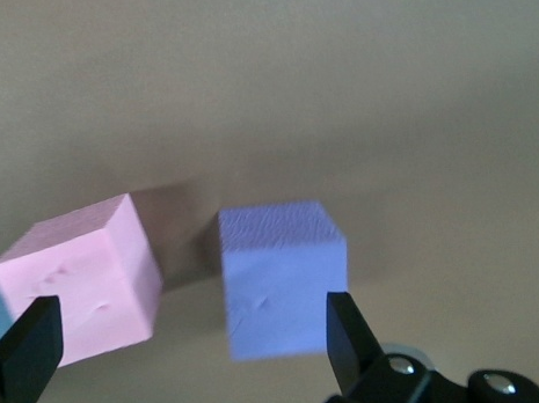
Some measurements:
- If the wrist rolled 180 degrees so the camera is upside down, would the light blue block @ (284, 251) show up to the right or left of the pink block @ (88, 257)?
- Left.
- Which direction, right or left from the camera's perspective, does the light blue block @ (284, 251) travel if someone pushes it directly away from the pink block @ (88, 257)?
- Right.
